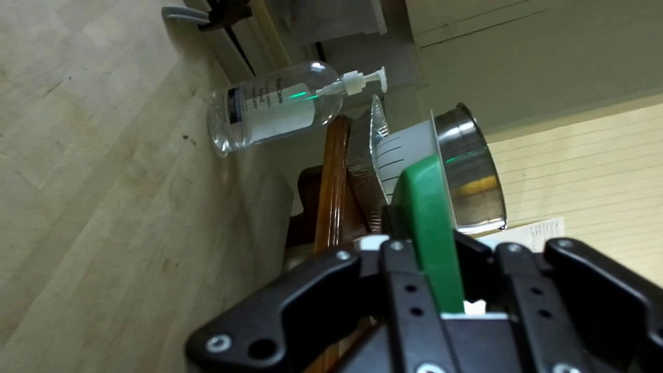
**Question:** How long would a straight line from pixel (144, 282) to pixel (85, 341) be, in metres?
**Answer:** Roughly 0.078 metres in a straight line.

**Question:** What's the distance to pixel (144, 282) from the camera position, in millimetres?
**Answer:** Its depth is about 380 millimetres.

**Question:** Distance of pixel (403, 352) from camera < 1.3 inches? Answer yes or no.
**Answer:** no

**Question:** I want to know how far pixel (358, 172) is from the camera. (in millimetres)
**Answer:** Pixel (358, 172) sits about 643 millimetres away.

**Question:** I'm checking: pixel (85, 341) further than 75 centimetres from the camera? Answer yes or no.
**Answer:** no

